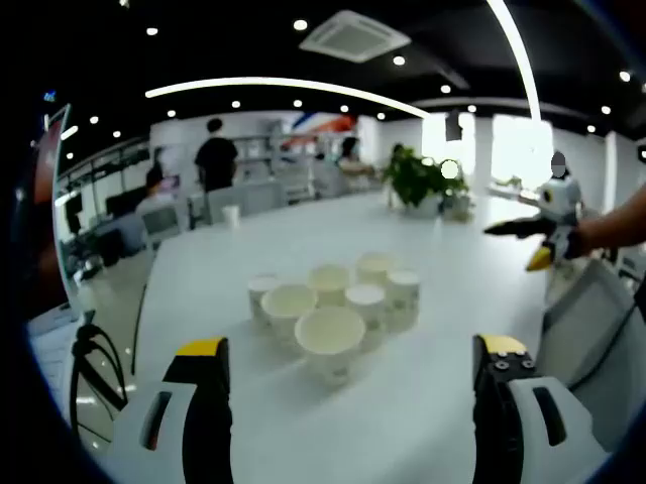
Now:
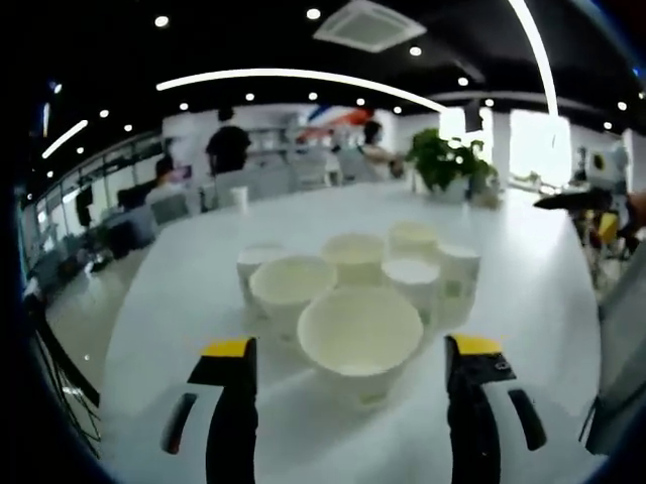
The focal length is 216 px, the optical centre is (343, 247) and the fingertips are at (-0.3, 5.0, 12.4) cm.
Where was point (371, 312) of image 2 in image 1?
[337, 322]
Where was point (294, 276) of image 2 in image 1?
[288, 298]
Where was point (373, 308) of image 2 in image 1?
[338, 319]
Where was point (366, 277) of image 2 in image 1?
[337, 298]
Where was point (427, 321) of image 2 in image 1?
[377, 328]
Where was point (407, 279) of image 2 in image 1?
[361, 301]
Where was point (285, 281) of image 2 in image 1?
[283, 303]
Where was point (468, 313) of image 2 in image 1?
[415, 319]
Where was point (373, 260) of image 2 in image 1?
[341, 287]
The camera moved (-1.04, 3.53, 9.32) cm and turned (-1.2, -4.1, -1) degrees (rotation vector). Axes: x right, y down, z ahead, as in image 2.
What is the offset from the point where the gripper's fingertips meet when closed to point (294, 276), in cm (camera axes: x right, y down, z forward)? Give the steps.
Match in image 1: (288, 298)
Lens distortion: too large to triangulate
Depth by eye ≈ 17.6 cm
Right of the camera ≈ -4.1 cm
Down from the camera ≈ 2.5 cm
Offset = (right, down, depth) − fingertips = (-4.1, 2.5, 17.6) − (-0.3, 5.0, 12.4) = (-3.8, -2.5, 5.2) cm
If I closed now, would that point be between the fingertips? no
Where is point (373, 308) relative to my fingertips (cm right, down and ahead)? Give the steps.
Match in image 1: (338, 319)
Lens distortion: small
Corrected for the turn = (338, 319) rotated by (1.2, 4.1, 1) degrees = (352, 314)
Parallax in x = 352 − 373 = -21 px
Pixels from centre = 352 − 343 = 9 px
Depth = (focal length × move right − pixels from centre × move ahead) / parallax = (216 × (-1.04) − 9 × 9.32) / (-21) = (-224.64 − 83.88) / (-21) = -308.52 / (-21) = 14.7 cm
Right of the camera ≈ 2.2 cm
Down from the camera ≈ 4.3 cm
Offset = (right, down, depth) − fingertips = (2.2, 4.3, 14.7) − (-0.3, 5.0, 12.4) = (2.5, -0.7, 2.3) cm
If I closed now, would that point be between the fingertips? no
